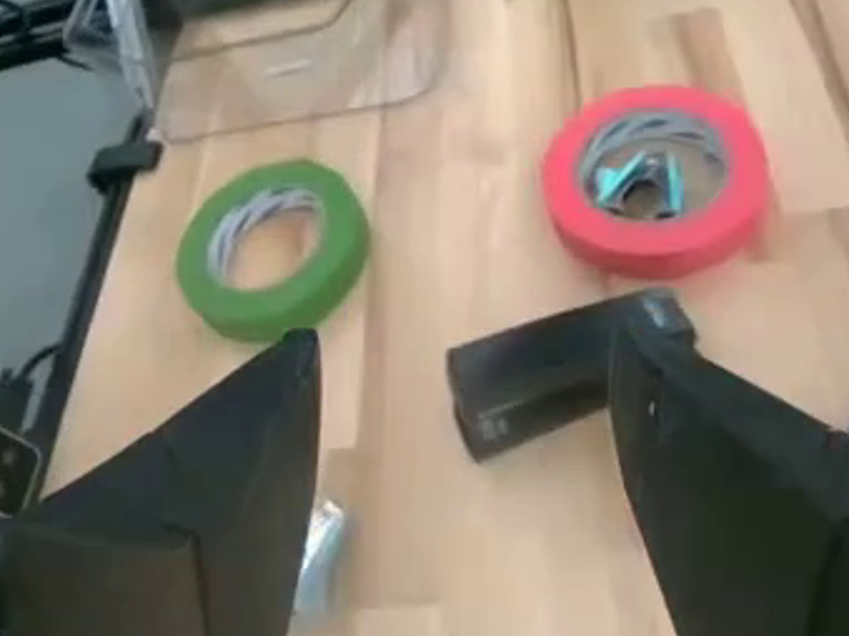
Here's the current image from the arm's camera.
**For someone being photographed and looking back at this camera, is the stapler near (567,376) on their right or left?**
left

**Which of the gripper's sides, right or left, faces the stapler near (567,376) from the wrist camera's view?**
right

